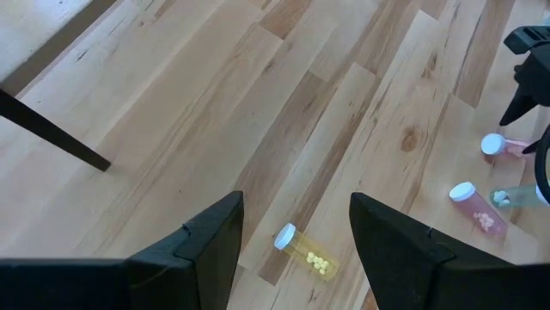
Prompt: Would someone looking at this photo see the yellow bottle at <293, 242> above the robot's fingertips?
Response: no

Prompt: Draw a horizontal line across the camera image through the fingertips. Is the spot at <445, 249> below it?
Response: yes

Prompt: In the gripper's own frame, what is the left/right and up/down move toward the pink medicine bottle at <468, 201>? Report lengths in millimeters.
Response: right: 213 mm / down: 102 mm

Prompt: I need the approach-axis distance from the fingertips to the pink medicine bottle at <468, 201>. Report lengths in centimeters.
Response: approximately 18.8 cm

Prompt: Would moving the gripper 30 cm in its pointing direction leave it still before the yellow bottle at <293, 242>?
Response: no

